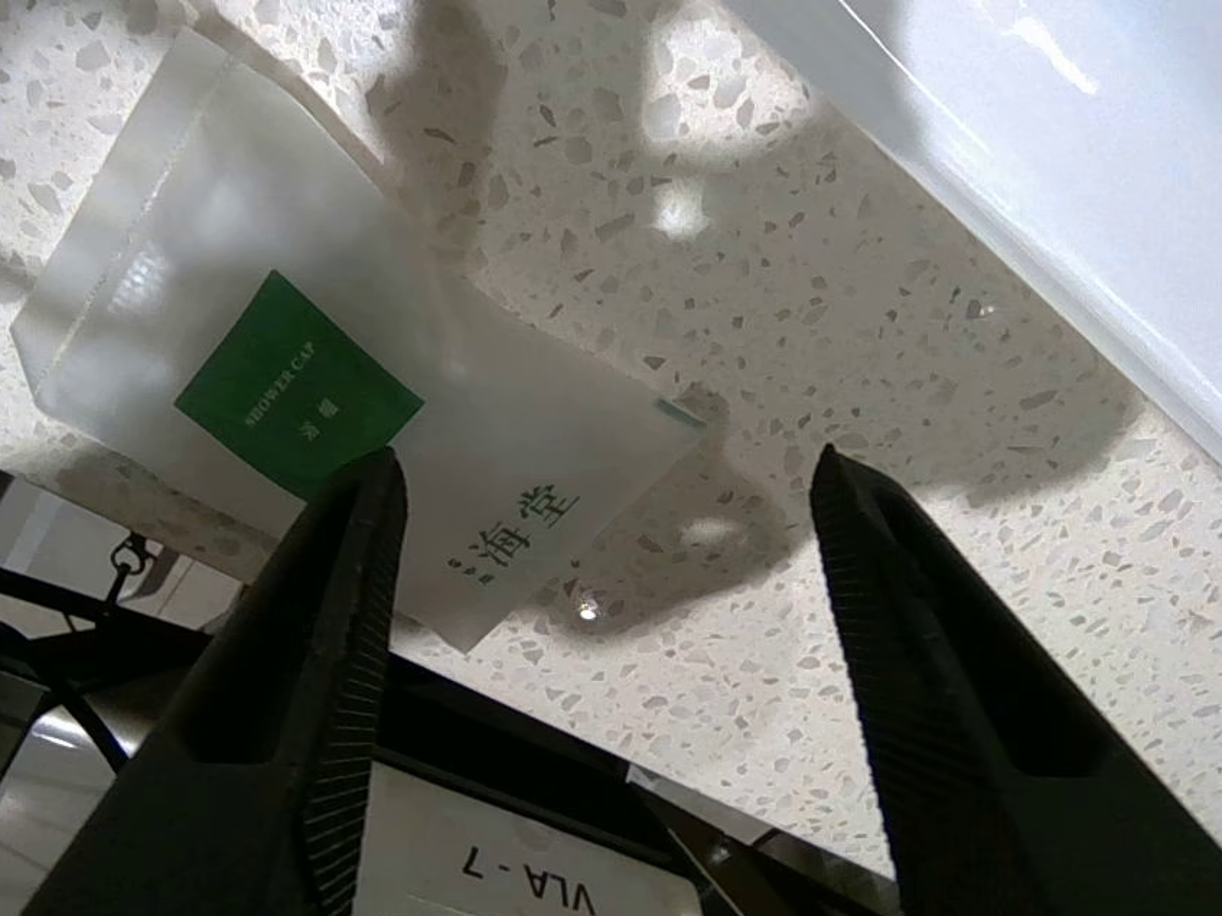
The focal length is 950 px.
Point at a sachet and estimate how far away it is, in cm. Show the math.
Location: (302, 374)
Edges: (87, 196), (616, 512)
Span in the image = √((616 − 87)² + (512 − 196)²) = 616 px
Physical span ≈ 9.3 cm
Depth = focal length × physical span / span in the image = 950 × 9.3 / 616 = 14.3 cm
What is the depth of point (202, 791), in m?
0.081
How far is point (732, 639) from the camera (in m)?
0.202
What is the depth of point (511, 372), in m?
0.139
